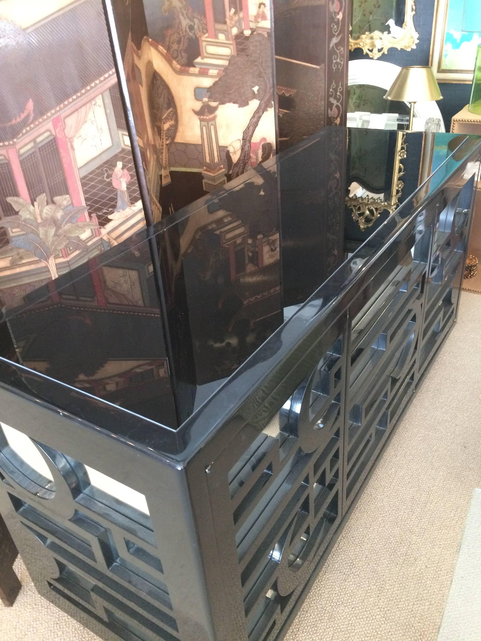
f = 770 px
For this image, is the camera closer to the brass table lamp or not, when compared with the geometric fretwork panel at <382, 367>? (yes/no)

No

Give an estimate of the distance between the brass table lamp at <414, 88> and the geometric fretwork panel at <382, 367>. In metres, please. A rough figure will do. Leave out the unit.

1.7

What distance is the point at <376, 533> from the camera at, in metres? A rough figure will do. Leave out the unit.

2.5

From the viewpoint of this shot, is the point at <266, 74> under 1.5 m away? (yes/no)

No

